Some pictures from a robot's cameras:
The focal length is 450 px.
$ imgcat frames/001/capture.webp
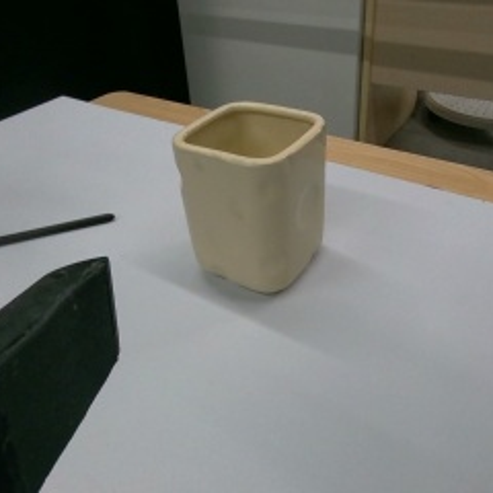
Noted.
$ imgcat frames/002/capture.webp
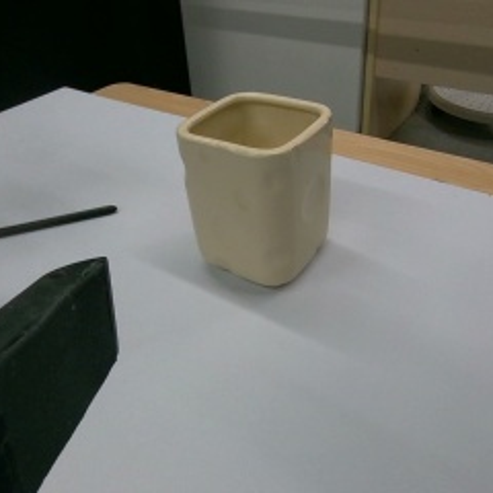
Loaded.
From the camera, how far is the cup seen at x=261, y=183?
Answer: 25.2 cm
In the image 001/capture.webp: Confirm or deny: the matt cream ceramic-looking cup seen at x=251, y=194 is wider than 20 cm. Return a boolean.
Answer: false
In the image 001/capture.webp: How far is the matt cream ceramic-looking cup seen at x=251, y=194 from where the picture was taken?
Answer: 25.7 cm
